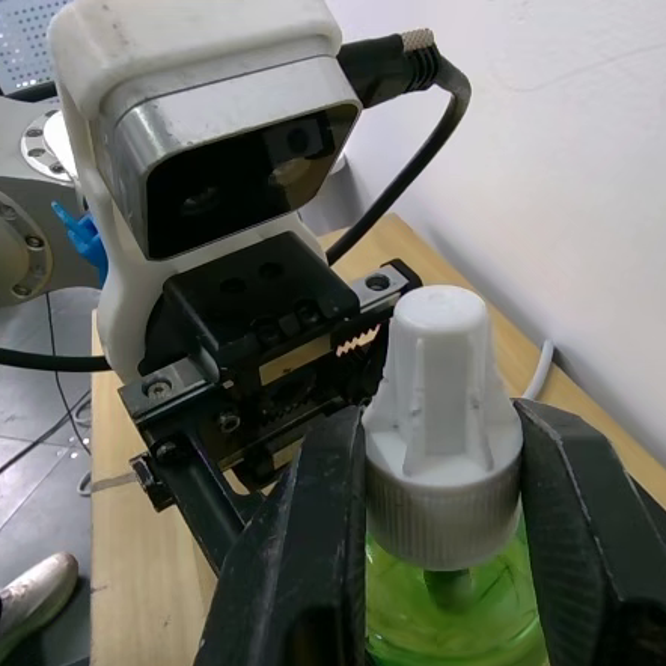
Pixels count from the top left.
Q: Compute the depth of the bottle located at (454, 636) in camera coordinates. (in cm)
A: 10.6 cm
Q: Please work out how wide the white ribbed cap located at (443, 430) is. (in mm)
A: 23 mm
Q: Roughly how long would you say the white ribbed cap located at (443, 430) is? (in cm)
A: 4.3 cm
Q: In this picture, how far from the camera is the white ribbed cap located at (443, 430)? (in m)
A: 0.085 m
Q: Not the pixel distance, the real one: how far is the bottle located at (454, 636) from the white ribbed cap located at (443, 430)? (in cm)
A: 4.6 cm
